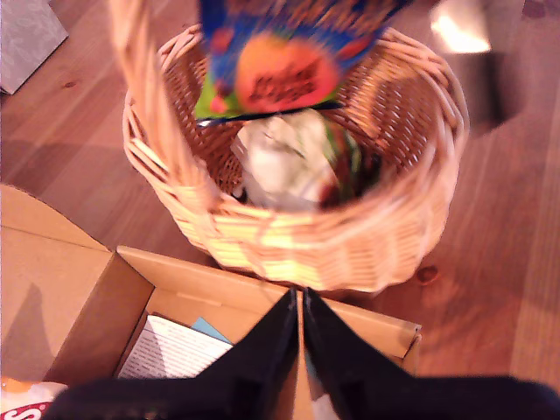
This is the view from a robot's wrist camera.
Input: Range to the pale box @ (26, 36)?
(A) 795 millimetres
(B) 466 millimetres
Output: B
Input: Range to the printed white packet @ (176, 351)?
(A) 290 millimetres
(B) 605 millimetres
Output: A
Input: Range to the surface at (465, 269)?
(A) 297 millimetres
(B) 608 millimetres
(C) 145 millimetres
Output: A
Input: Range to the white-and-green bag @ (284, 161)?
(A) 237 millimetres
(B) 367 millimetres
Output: A
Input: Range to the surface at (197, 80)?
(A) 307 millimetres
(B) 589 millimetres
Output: A
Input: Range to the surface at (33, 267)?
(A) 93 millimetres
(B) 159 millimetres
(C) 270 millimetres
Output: C
